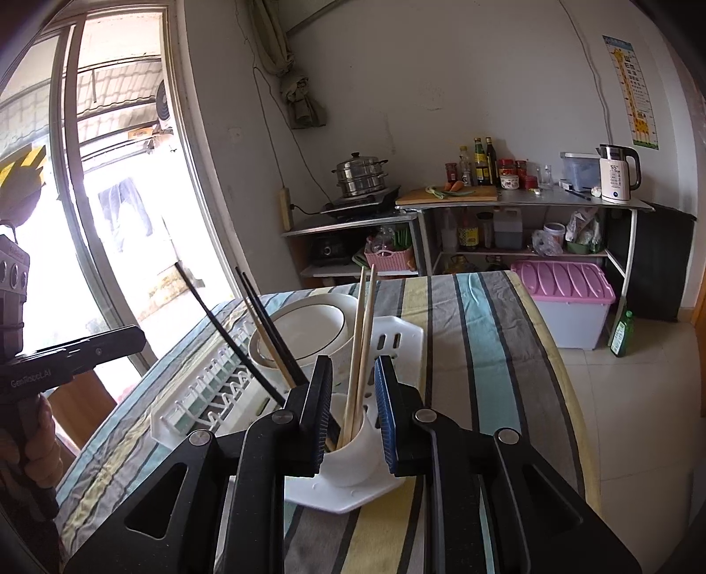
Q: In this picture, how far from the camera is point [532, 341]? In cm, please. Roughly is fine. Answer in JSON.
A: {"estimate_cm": 30}
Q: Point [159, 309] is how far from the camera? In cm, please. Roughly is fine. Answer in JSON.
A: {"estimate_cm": 305}
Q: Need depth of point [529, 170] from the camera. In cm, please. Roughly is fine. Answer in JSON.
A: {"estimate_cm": 108}
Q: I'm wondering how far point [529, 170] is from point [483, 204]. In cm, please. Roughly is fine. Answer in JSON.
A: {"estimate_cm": 55}
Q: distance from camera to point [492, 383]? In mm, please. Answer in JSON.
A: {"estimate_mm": 271}
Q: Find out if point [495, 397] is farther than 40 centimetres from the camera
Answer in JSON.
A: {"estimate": false}
